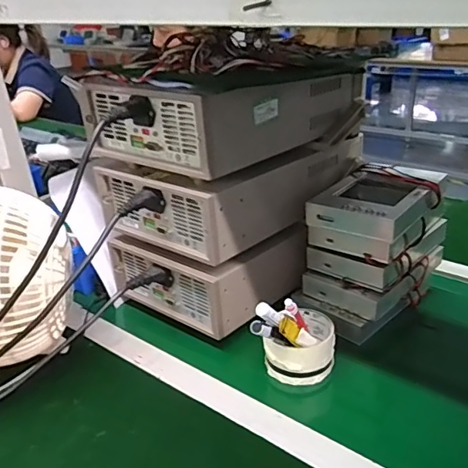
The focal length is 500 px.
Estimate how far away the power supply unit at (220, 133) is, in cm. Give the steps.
Opposite edges: (78, 99), (360, 93)
Physical size ≈ 39.3 cm
Size in pixels = √((360 − 78)² + (99 − 93)²) = 282 px
Distance from the camera = focal length × physical size / size in pixels = 500 × 39.3 / 282 = 69.7 cm
